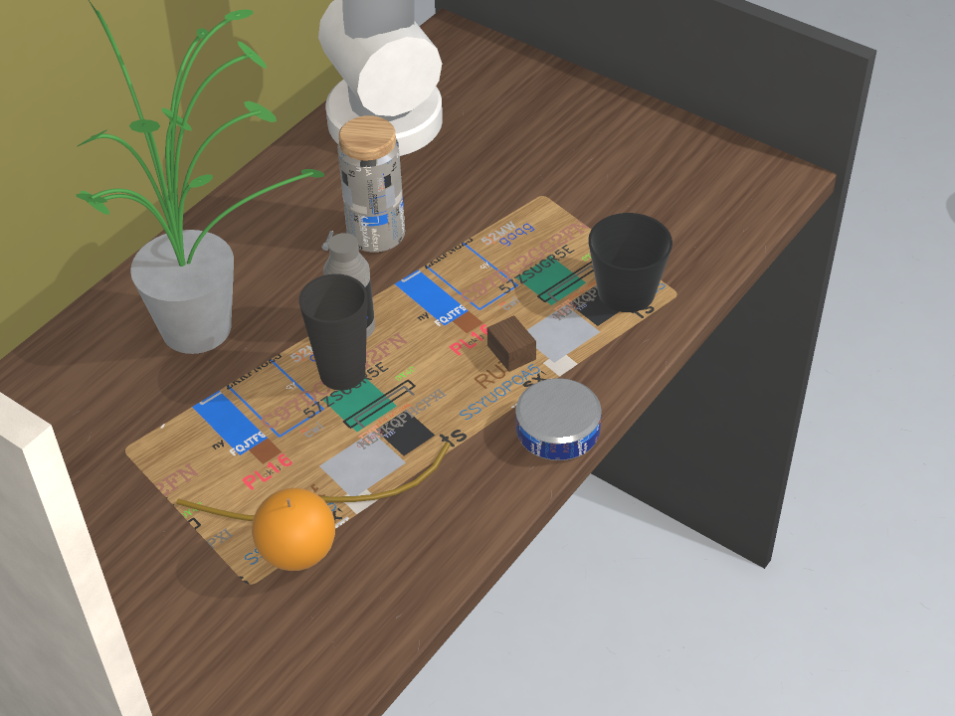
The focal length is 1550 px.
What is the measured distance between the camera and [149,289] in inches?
62.01

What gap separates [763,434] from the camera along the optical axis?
2.20m

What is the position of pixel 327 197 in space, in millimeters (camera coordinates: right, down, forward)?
(-175, -188, 1808)

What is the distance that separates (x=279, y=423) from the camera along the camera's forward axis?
1.58m

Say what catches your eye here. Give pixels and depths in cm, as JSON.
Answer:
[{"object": "jar", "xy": [371, 183], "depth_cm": 166.1}]

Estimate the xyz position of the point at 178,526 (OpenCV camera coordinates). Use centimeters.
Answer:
(-28.8, 16.2, 149.2)

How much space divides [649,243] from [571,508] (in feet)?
2.93

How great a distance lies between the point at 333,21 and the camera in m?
1.80

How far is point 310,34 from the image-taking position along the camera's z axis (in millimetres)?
2089

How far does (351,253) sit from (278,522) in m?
0.31

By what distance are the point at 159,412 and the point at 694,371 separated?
2.913 ft

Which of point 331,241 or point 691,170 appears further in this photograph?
point 691,170

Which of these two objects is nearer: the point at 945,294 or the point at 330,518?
the point at 330,518

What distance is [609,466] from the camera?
2.49 metres

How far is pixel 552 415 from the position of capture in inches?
60.28

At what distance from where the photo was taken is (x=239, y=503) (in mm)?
1509

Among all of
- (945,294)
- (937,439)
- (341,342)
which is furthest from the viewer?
(945,294)

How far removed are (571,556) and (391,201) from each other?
913 millimetres
